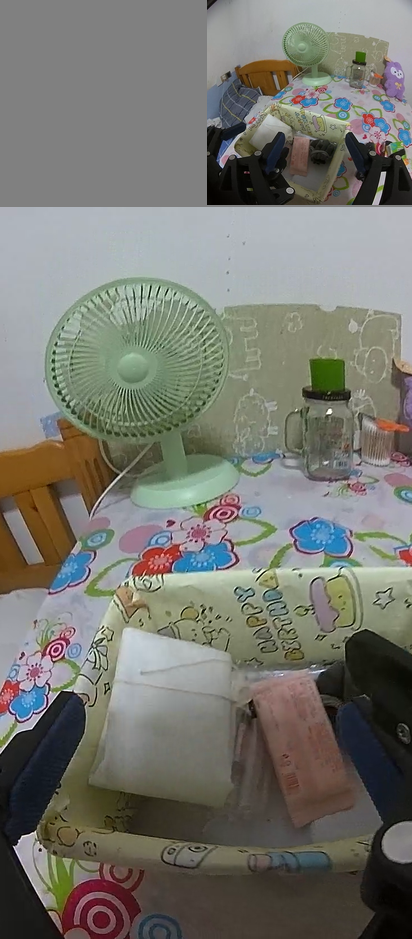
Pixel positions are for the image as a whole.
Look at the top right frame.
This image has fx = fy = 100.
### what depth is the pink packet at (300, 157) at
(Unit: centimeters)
18.9 cm.

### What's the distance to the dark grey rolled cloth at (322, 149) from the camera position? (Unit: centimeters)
18.5 cm or so.

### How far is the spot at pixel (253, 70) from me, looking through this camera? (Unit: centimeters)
Its depth is about 83.2 cm.

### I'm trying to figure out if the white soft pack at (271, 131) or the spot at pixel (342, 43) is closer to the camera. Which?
Pretty sure it's the white soft pack at (271, 131).

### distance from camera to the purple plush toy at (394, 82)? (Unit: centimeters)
34.5 cm from the camera.

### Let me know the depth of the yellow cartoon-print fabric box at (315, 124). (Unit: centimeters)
Its depth is about 21.0 cm.

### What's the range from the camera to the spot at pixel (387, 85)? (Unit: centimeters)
Estimated at 38.3 cm.

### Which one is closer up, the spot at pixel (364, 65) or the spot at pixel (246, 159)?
The spot at pixel (246, 159) is closer to the camera.

